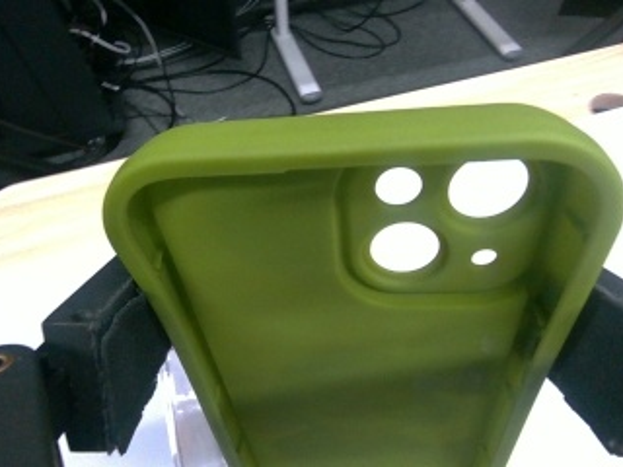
The nearer to the camera, of the spot at pixel 24,294 and the spot at pixel 67,179, is the spot at pixel 24,294.
The distance between the lens and the spot at pixel 67,273 is 285 mm.
Seen from the camera, the spot at pixel 61,55 lies at a depth of 1055 mm.
The spot at pixel 252,80 is at a depth of 1435 mm.
Out of the spot at pixel 257,94 and the spot at pixel 622,368, the one further from the camera is the spot at pixel 257,94.
Between the spot at pixel 252,80 and the spot at pixel 67,273, the distance is 1274 mm.
